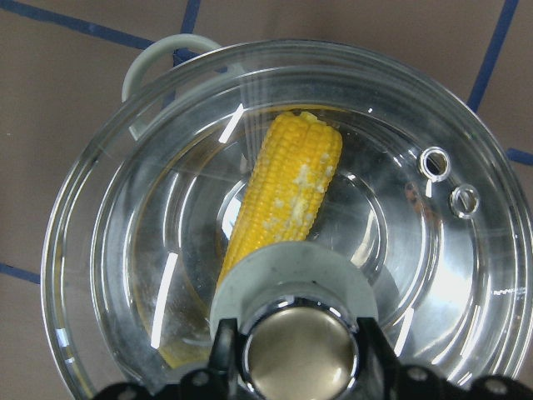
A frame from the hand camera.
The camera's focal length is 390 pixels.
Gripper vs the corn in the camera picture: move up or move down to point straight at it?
up
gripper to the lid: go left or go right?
right
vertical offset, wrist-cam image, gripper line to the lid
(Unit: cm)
up by 0.8
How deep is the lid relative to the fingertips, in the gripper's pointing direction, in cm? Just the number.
6.1
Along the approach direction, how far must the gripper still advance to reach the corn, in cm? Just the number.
8.6
